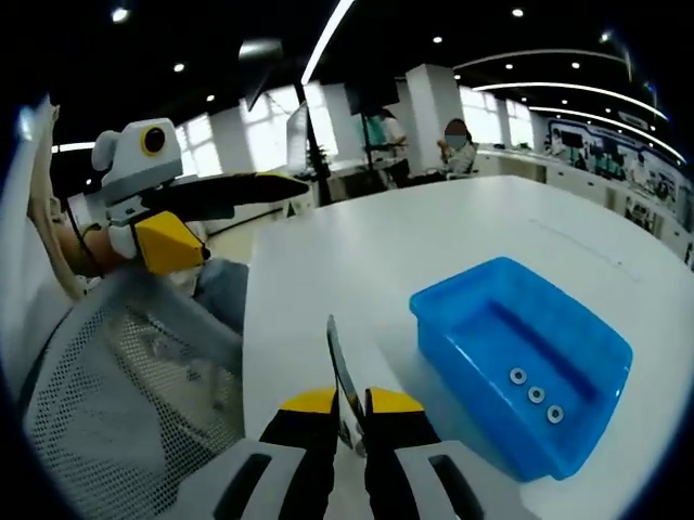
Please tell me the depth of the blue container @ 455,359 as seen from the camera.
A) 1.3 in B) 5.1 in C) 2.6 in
B
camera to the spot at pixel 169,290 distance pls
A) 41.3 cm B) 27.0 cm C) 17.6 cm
C
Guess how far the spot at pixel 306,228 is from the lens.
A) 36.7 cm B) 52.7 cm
B
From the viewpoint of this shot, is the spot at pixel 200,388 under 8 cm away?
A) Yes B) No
B
